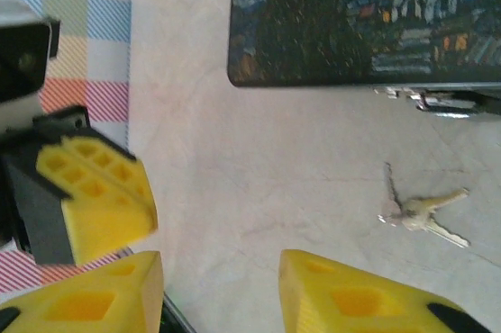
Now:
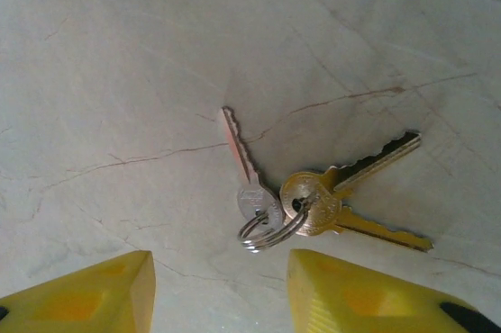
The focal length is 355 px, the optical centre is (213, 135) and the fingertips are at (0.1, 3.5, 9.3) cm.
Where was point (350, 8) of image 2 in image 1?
[447, 135]
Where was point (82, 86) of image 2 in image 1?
[320, 141]
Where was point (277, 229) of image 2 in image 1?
[398, 224]
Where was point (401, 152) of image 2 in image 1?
[459, 197]
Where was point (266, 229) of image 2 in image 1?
[392, 223]
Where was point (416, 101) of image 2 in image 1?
[468, 177]
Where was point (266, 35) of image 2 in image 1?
[411, 138]
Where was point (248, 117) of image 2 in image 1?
[396, 169]
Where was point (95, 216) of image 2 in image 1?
[301, 205]
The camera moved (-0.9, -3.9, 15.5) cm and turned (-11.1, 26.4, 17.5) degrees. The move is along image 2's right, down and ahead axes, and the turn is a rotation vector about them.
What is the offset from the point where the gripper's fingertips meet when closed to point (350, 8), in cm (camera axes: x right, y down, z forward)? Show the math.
Match in image 1: (447, 135)
Lens distortion: small
Corrected for the turn = (447, 135) rotated by (11.1, -26.4, -17.5) degrees = (243, 32)
Disparity in x = 243 - 350 = -107 px
Pixels from centre = 243 - 213 = 30 px
Depth = (focal length * move right - pixels from centre * move ahead) / disparity = (355 * (-0.9) - 30 * 15.5) / (-107) = (-319.5 - 465) / (-107) = -784.5 / (-107) = 7.3 cm
Right of the camera = (x - centre x) * depth / focal length = (350 - 213) * 7.3 / 355 = 2.8 cm
Down from the camera = (y - centre y) * depth / focal length = (8 - 135) * 7.3 / 355 = -2.6 cm
From the fingertips = (right, down, depth) - fingertips = (2.8, -2.6, 7.3) - (0.1, 3.5, 9.3) = (2.7, -6.1, -2.0) cm
Between the fingers? no
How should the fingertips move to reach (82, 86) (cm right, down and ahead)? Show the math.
Match in image 1: (320, 141)
Lens distortion: small
Corrected for the turn = (320, 141) rotated by (11.1, -26.4, -17.5) degrees = (141, 65)
Disparity in x = 141 - 82 = 59 px
Pixels from centre = 141 - 213 = -72 px
Depth = (focal length * move right - pixels from centre * move ahead) / disparity = (355 * (-0.9) - (-72) * 15.5) / 59 = (-319.5 - (-1116)) / 59 = 796.5 / 59 = 13.5 cm
Right of the camera = (x - centre x) * depth / focal length = (82 - 213) * 13.5 / 355 = -5.0 cm
Down from the camera = (y - centre y) * depth / focal length = (86 - 135) * 13.5 / 355 = -1.9 cm
From the fingertips = (right, down, depth) - fingertips = (-5.0, -1.9, 13.5) - (0.1, 3.5, 9.3) = (-5.1, -5.4, 4.2) cm
Between the fingers? no
